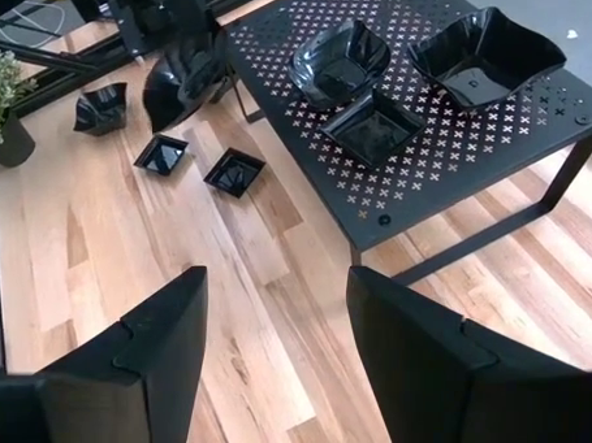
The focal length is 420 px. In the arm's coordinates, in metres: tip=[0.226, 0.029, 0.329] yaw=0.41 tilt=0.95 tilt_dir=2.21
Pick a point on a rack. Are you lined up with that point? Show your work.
Rack: at (388, 199)
Where the gripper would land, going straight down: (368, 416)
Error right in the image ≈ 0.045 m
Error up in the image ≈ 0.138 m
Image right, in the arm's axes = (cos(yaw), sin(yaw)) = (cos(0.41), sin(0.41)) = (0.917, 0.399)
Image up, in the arm's axes = (-sin(yaw), cos(yaw)) = (-0.399, 0.917)
Move = error right * image right + error up * image up = 0.045 * (0.917, 0.399) + 0.138 * (-0.399, 0.917) = (-0.014, 0.145) m
Target = tip + move = (0.226, 0.029) + (-0.014, 0.145) = (0.212, 0.174) m
Distance to move = sqrt((-0.014)^2 + 0.145^2) = 0.146 m
Lined up (within 0.02 m)? 0.146 >= 0.02, so no
